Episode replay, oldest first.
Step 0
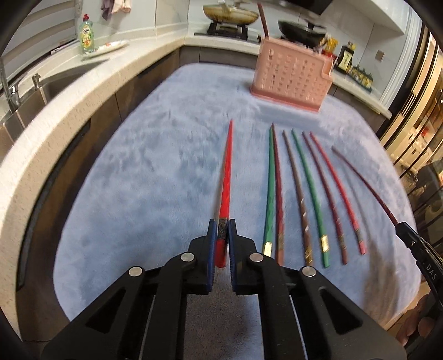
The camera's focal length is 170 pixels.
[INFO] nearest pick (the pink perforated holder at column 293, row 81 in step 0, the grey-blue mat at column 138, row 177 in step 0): The grey-blue mat.
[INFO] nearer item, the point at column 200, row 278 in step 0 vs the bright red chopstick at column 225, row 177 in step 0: The point at column 200, row 278 in step 0.
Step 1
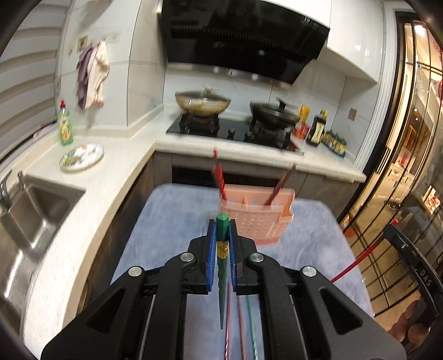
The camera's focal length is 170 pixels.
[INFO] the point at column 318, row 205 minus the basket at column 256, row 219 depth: 249mm.
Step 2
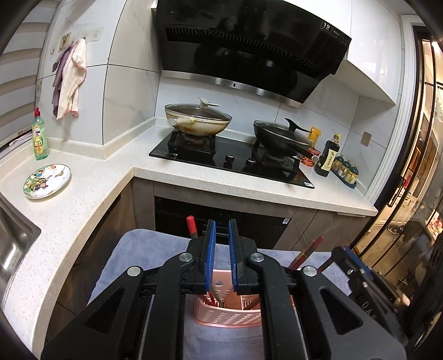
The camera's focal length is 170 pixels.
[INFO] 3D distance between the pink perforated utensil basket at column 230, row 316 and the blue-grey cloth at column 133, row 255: 272mm.
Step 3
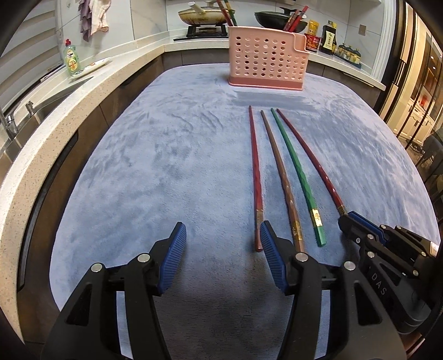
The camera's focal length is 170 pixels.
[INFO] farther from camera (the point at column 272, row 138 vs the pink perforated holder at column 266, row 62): The pink perforated holder at column 266, row 62.
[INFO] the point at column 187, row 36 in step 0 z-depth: 543mm.
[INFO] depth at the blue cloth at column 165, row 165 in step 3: 199mm.
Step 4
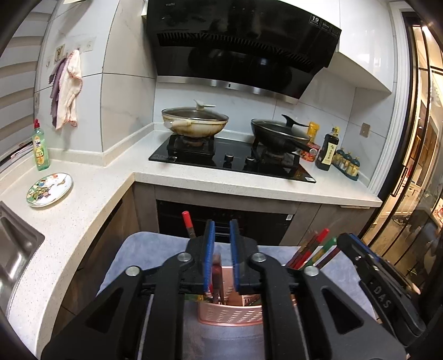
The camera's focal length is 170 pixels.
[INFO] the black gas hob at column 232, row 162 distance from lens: 753mm.
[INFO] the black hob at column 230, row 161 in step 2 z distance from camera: 717mm.
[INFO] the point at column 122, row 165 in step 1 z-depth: 517mm.
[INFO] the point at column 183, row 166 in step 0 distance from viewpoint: 210mm.
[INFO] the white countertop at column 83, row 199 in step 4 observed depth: 371mm.
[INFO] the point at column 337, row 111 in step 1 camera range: 1170mm.
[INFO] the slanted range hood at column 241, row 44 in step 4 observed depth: 643mm.
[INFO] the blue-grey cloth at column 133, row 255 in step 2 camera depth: 342mm.
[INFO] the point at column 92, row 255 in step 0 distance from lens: 128mm.
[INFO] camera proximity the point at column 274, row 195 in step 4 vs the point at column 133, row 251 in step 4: The point at column 133, row 251 in step 4.
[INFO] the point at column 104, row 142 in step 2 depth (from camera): 517mm.
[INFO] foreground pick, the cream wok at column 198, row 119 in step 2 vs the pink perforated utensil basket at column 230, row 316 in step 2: The pink perforated utensil basket.
